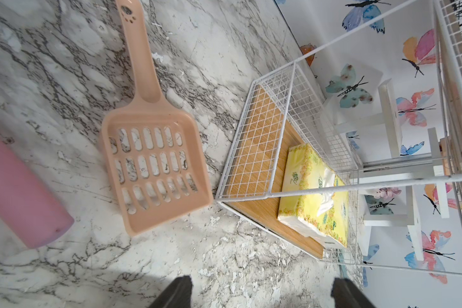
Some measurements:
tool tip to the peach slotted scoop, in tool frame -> left by 11 cm / up by 2 cm / forward by 13 cm
